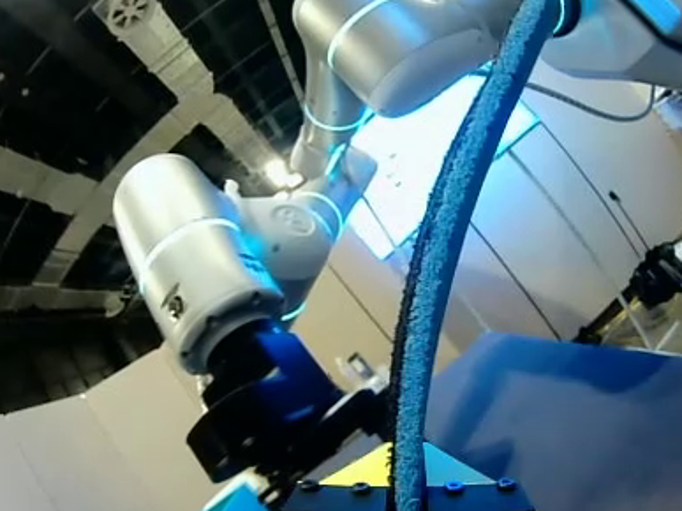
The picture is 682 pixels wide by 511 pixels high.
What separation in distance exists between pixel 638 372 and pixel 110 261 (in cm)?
732.2

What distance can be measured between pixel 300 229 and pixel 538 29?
0.31 meters

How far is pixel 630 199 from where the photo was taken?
1.85 meters

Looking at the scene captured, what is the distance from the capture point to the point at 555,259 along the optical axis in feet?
6.46

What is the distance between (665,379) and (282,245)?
400 millimetres

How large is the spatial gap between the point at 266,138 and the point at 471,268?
506.8cm

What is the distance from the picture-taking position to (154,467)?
1.99 metres

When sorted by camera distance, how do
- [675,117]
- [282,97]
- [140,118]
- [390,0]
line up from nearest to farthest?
[390,0], [675,117], [140,118], [282,97]

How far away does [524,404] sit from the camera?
44.8 centimetres

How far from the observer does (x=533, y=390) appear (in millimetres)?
465

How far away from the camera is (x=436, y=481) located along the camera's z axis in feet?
0.26

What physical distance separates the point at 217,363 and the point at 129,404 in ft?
8.69

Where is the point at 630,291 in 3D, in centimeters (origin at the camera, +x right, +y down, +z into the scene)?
(176.1, 17.5, 178.4)

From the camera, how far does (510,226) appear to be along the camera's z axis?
6.729 ft

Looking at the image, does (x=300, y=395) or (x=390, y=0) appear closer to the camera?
(x=300, y=395)

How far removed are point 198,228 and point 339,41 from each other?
22.5 cm

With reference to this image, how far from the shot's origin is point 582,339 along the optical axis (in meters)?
1.89

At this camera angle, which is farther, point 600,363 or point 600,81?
point 600,81

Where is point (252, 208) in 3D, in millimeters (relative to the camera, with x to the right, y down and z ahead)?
(-86, -46, 353)

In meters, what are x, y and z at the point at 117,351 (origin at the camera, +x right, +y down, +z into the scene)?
(-4.242, 1.578, 5.869)

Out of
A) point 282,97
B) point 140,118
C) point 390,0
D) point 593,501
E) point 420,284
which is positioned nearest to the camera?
point 420,284

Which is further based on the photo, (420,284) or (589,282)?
(589,282)

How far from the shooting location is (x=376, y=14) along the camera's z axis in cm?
30.6
